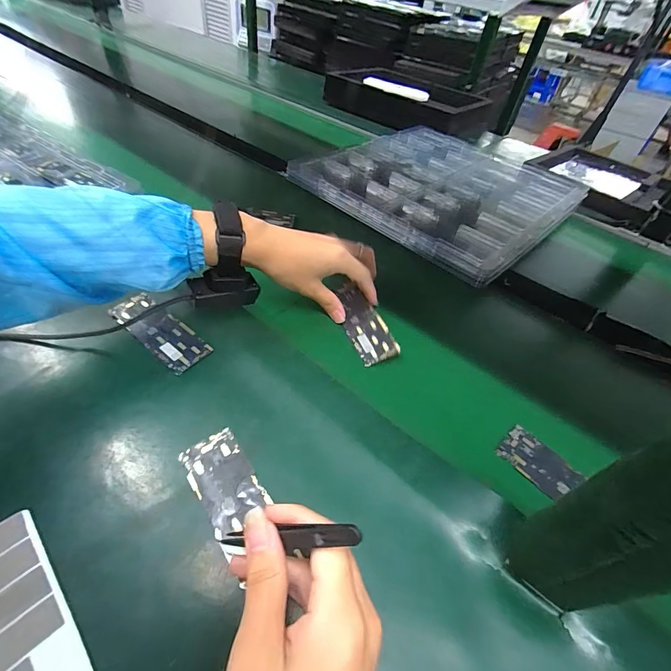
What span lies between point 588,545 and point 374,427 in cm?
17.0

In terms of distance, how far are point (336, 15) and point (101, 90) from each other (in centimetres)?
92.7

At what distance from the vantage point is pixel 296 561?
222 mm

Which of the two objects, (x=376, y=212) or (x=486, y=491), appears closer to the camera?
(x=486, y=491)

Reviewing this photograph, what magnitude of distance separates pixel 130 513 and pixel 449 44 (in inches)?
52.25

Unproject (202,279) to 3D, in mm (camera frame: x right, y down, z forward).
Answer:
(-140, -59, 370)

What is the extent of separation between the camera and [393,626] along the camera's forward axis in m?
0.23

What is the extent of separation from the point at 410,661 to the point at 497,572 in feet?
0.28

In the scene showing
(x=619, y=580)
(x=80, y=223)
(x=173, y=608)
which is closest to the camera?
(x=619, y=580)

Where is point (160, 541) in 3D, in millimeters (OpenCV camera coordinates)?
(-129, 151, 259)

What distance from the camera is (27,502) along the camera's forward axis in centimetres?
26.0

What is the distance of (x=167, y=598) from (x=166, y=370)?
18.8 centimetres

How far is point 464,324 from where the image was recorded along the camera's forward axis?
1.679 ft

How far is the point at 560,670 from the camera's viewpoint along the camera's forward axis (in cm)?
22.3

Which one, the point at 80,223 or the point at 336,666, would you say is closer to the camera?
the point at 336,666

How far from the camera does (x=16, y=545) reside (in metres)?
0.24

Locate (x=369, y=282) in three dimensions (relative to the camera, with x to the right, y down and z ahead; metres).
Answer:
(0.041, -0.063, 0.418)

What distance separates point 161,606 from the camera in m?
0.23

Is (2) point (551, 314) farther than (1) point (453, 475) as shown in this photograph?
Yes

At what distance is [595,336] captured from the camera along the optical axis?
17.79 inches

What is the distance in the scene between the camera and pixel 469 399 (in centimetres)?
36.4

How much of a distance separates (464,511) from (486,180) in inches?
25.18

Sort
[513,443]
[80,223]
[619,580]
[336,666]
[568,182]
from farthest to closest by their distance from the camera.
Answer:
[568,182], [513,443], [80,223], [619,580], [336,666]
